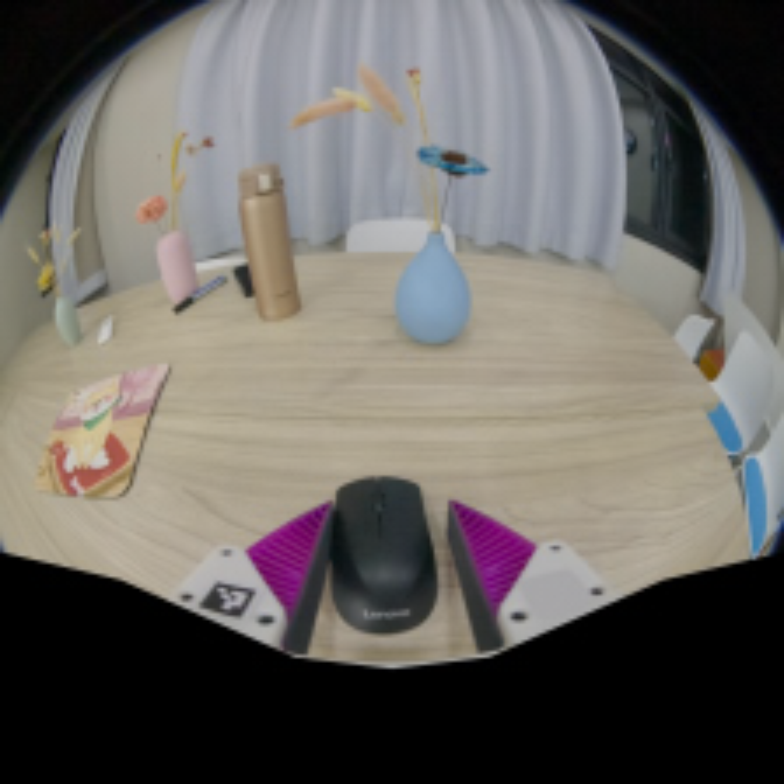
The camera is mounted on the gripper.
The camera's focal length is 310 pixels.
Input: If the blue bottle at (x=435, y=295) and the brown bottle at (x=264, y=201) swapped places, which one would move rightward in the picture, the brown bottle at (x=264, y=201) or the blue bottle at (x=435, y=295)? Answer in JSON.
Output: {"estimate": "the brown bottle"}
Input: After a left-right flip of the image, is the brown bottle at (x=264, y=201) to the left or right of the blue bottle at (x=435, y=295)? Answer in JSON.
Output: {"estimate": "right"}
